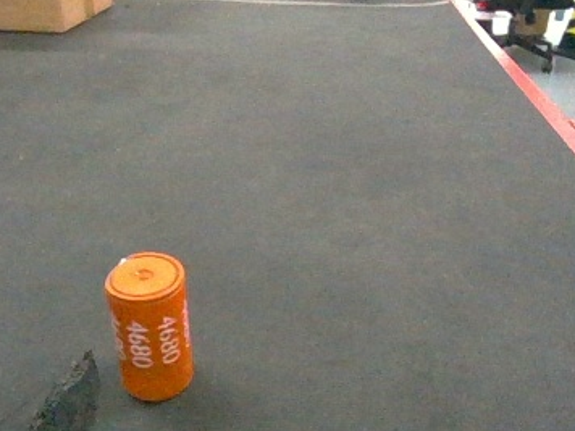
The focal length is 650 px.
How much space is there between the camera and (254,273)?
20.29 inches

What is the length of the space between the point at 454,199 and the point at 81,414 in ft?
1.928

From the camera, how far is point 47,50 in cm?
107.0

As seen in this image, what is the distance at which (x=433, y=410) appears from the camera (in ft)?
1.273

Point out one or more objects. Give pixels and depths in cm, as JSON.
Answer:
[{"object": "orange cap", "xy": [147, 326], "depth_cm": 35.7}]

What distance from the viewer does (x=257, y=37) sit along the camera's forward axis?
1.183 m

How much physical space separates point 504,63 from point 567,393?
0.785m

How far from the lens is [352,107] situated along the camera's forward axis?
87.5 centimetres

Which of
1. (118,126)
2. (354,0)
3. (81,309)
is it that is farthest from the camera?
(354,0)

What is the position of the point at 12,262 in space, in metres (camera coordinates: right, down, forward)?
(-0.223, 0.038, 0.521)

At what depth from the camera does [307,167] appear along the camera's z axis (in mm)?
705

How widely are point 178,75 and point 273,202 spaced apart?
0.427m

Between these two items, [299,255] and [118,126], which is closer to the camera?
[299,255]

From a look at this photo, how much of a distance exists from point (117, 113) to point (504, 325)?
0.564 meters

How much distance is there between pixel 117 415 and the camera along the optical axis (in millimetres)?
379

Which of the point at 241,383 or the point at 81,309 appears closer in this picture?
the point at 241,383

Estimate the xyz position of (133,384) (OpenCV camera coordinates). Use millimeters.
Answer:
(-92, 102, 384)

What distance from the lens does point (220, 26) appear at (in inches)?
49.39
